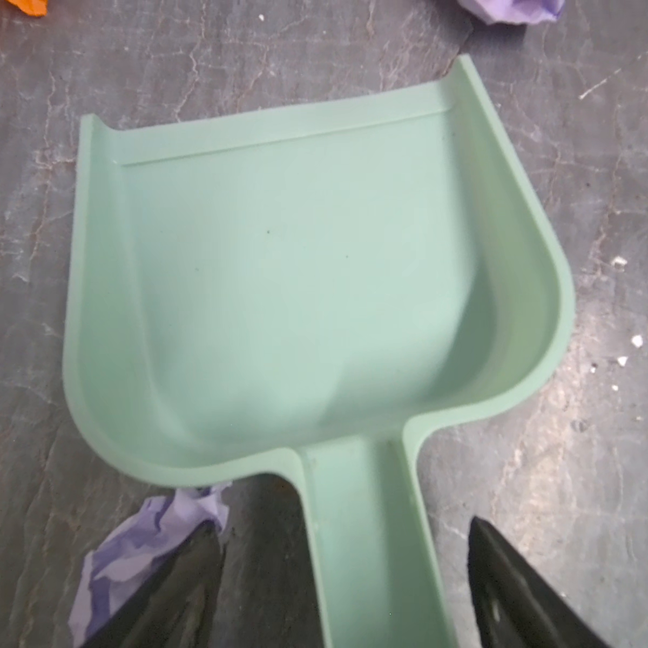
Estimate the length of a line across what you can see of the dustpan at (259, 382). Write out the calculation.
True span: about 12.7 cm
Opposite edges: (71, 412), (568, 333)
Span in the image = sqrt((568 - 71)^2 + (412 - 333)^2) = 503 px
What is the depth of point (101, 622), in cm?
10.3
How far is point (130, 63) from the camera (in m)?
0.150
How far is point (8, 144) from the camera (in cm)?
14.1
